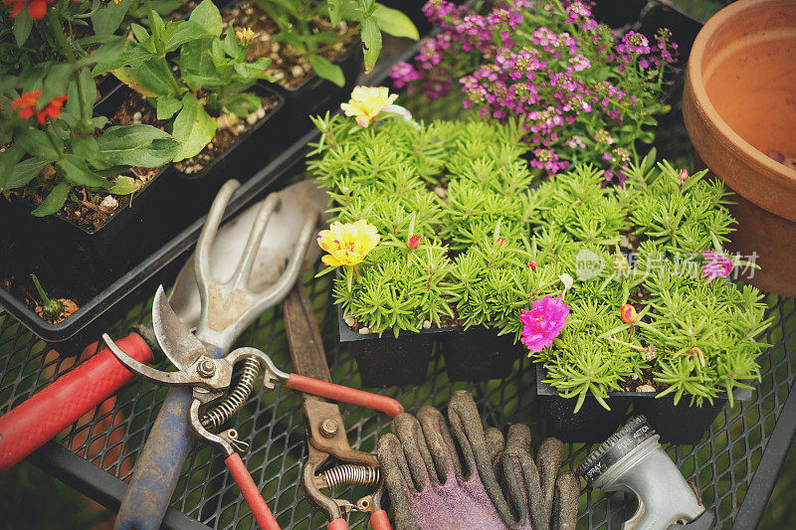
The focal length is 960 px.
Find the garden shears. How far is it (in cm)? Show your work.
Pixel: (216, 385)
Opposite edges: (105, 334), (395, 415)
Size in the image = √((395 - 105)² + (415 - 334)²) = 301 px
Real size ≈ 18.2 cm
Depth = focal length · real size / size in the image = 960 · 18.2 / 301 = 58.0 cm
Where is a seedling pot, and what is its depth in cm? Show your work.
Pixel: (619, 403)
Opposite edges: (543, 411), (748, 399)
Size in the image = √((748 - 543)² + (411 - 399)²) = 205 px
Real size ≈ 12.6 cm
Depth = focal length · real size / size in the image = 960 · 12.6 / 205 = 59.0 cm
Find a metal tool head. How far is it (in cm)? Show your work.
Pixel: (252, 261)
Opposite edges: (200, 336), (305, 181)
Size in the image = √((305 - 200)² + (336 - 181)²) = 187 px
Real size ≈ 12.8 cm
Depth = focal length · real size / size in the image = 960 · 12.8 / 187 = 65.7 cm
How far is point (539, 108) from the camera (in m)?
0.680
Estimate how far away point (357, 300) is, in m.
0.589
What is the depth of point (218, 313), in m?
0.618
